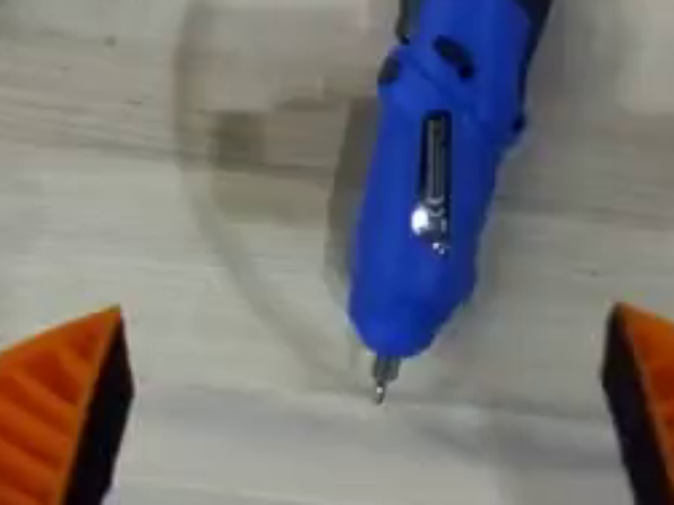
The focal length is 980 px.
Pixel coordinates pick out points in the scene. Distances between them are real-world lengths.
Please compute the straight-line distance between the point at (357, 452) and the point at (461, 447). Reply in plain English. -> I'd say 45 millimetres.
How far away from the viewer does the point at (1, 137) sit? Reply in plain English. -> About 379 millimetres.
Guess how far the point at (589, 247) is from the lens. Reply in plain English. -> I'd estimate 393 millimetres.
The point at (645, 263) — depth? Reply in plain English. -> The point at (645, 263) sits about 395 millimetres away.
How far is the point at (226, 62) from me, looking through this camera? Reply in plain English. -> It's 371 millimetres away.
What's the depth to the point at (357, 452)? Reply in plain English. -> About 423 millimetres.
